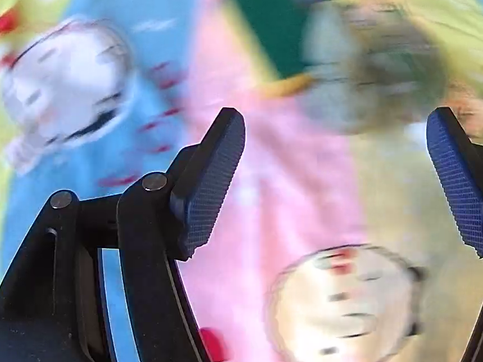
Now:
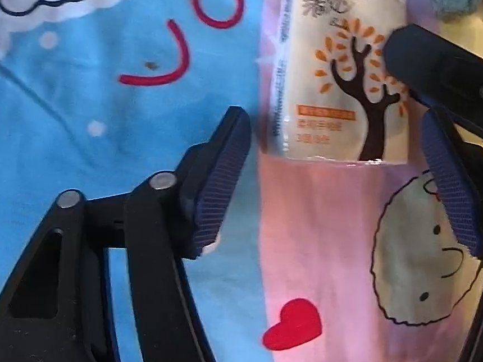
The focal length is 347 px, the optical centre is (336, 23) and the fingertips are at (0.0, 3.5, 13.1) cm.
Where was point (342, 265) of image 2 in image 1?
[243, 313]
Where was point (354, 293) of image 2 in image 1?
[255, 337]
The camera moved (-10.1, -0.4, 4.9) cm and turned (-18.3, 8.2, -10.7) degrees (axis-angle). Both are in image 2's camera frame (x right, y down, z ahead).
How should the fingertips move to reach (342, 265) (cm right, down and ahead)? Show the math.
In image 1: (243, 313)
Lens distortion: too large to triangulate
Depth: about 12.0 cm
Right of the camera: about 0.2 cm
Down from the camera: about 10.2 cm
From the fingertips = (right, down, depth) - fingertips = (0.2, 10.2, 12.0) - (0.0, 3.5, 13.1) = (0.2, 6.7, -1.1) cm
If I closed now, would that point be between the fingertips? no
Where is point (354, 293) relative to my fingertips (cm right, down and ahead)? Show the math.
In image 1: (255, 337)
Lens distortion: too large to triangulate
Depth: about 11.6 cm
Right of the camera: about 0.7 cm
Down from the camera: about 11.6 cm
From the fingertips = (right, down, depth) - fingertips = (0.7, 11.6, 11.6) - (0.0, 3.5, 13.1) = (0.7, 8.1, -1.5) cm
If I closed now, would that point be between the fingertips? no
